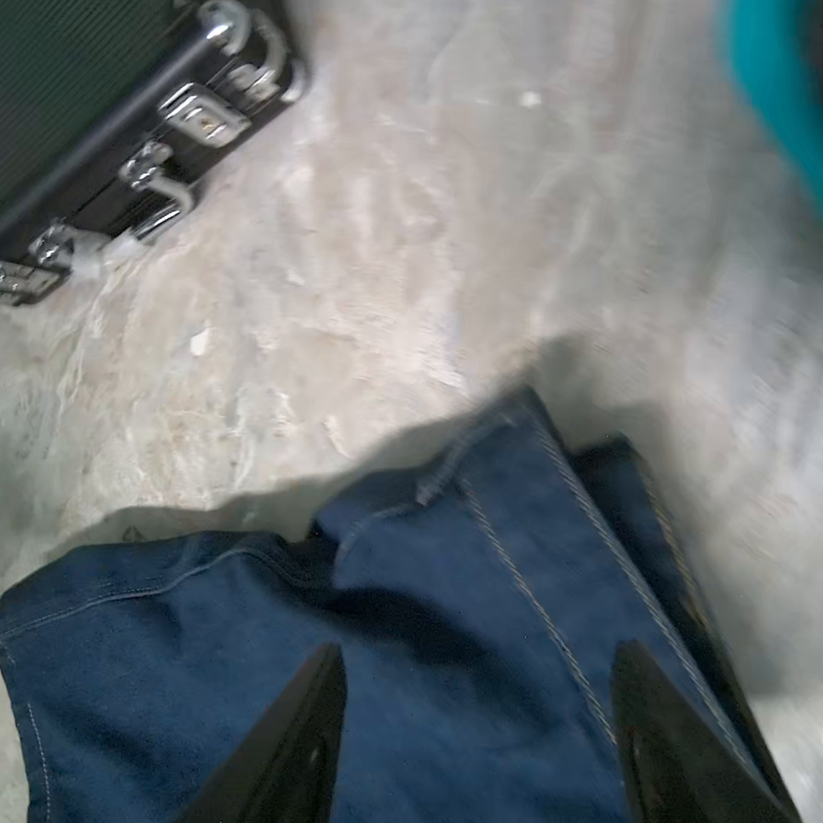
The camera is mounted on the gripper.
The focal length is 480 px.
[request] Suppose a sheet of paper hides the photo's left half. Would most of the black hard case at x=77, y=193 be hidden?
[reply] yes
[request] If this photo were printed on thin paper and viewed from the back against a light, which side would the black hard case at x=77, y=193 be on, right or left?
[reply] right
